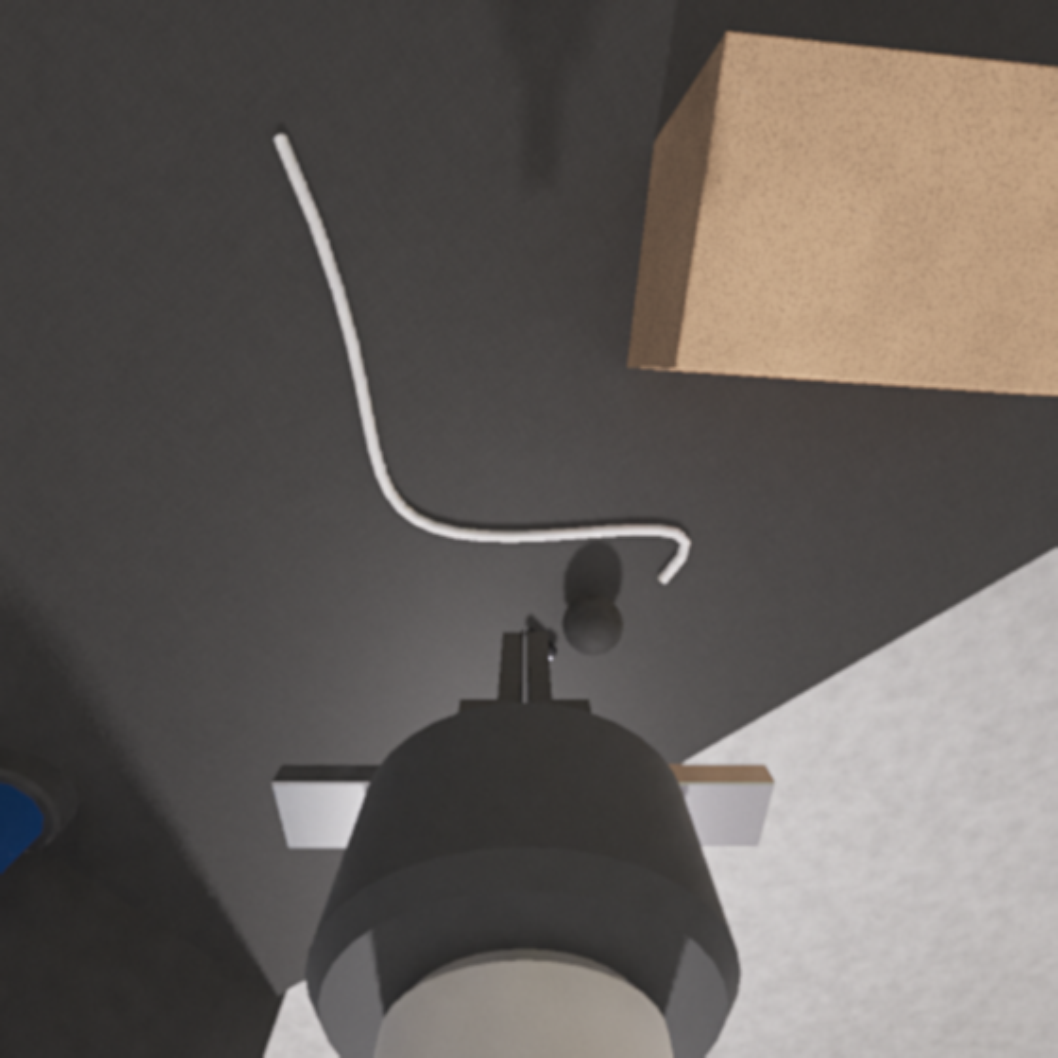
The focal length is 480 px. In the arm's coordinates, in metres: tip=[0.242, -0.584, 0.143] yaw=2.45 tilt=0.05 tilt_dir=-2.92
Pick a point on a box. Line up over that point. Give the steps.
Box: pixel (854, 220)
Going straight down, the gripper lands at: (517, 518)
Gap right in the picture ≈ 0.139 m
Gap up in the picture ≈ 0.158 m
Picture right, in the arm's axes = (cos(yaw), sin(yaw)) = (cos(2.45), sin(2.45)) = (-0.770, 0.638)
Picture up, in the arm's axes = (-sin(yaw), cos(yaw)) = (-0.638, -0.770)
Move = gap right * picture right + gap up * picture up = 0.139 * (-0.770, 0.638) + 0.158 * (-0.638, -0.770) = (-0.208, -0.033) m
Target = tip + move = (0.242, -0.584) + (-0.208, -0.033) = (0.034, -0.617) m
Distance to move = sqrt((-0.208)^2 + (-0.033)^2) = 0.211 m
Lined up before the move (within 0.02 m)? 0.211 >= 0.02, so no
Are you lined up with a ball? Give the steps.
Ball: pixel (592, 624)
Going straight down, the gripper lands at: (517, 518)
Gap right in the picture ≈ 0.049 m
Gap up in the picture ≈ -0.062 m
Picture right, in the arm's axes = (cos(yaw), sin(yaw)) = (cos(2.45), sin(2.45)) = (-0.770, 0.638)
Picture up, in the arm's axes = (-sin(yaw), cos(yaw)) = (-0.638, -0.770)
Move = gap right * picture right + gap up * picture up = 0.049 * (-0.770, 0.638) + (-0.062) * (-0.638, -0.770) = (0.002, 0.079) m
Target = tip + move = (0.242, -0.584) + (0.002, 0.079) = (0.244, -0.505) m
Distance to move = sqrt(0.002^2 + 0.079^2) = 0.079 m
Lined up (within 0.02 m)? 0.079 >= 0.02, so no
